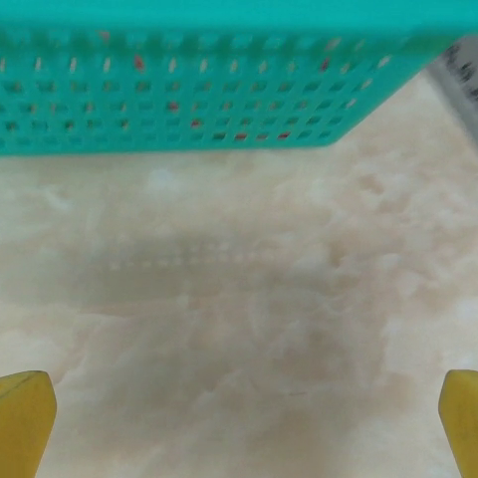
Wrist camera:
Question: Would the gripper have to move left or right to meet the teal basket at [176, 90]?
Answer: left

Question: Going 0.062 meters along the direction the fingers point: short of the teal basket at [176, 90] still?
Answer: Yes

